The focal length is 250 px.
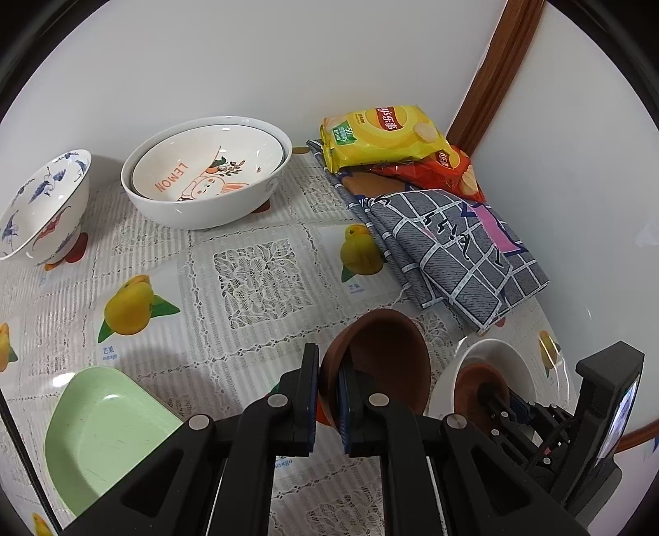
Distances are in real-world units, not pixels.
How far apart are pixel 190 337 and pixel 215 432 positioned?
0.15 m

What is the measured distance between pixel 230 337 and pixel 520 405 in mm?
266

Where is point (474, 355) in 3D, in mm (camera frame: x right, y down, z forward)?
(128, 59, 185)

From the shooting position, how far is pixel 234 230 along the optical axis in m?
0.25

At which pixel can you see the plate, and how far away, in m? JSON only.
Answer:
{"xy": [519, 359], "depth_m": 0.185}

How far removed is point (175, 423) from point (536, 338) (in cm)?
44.8

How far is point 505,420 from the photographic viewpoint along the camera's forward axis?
0.464 ft

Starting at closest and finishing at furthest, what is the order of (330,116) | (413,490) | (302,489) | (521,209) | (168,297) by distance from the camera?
(413,490)
(302,489)
(168,297)
(330,116)
(521,209)

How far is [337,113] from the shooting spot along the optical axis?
0.35 metres

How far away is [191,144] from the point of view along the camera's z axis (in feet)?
0.87

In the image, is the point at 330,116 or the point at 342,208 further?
the point at 330,116

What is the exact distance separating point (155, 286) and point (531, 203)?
64.4 cm

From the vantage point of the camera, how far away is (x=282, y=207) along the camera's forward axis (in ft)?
0.95

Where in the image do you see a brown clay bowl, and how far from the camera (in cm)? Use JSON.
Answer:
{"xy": [383, 359], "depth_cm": 12.8}

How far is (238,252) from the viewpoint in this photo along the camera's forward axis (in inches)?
9.40

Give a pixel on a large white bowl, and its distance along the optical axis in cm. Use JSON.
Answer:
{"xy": [206, 206], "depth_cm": 19.1}

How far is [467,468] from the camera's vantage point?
0.04 meters

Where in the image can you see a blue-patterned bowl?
[41,215]

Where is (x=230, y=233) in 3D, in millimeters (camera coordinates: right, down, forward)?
(-100, -57, 250)

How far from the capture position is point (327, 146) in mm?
313

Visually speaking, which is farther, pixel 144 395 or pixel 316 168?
pixel 316 168
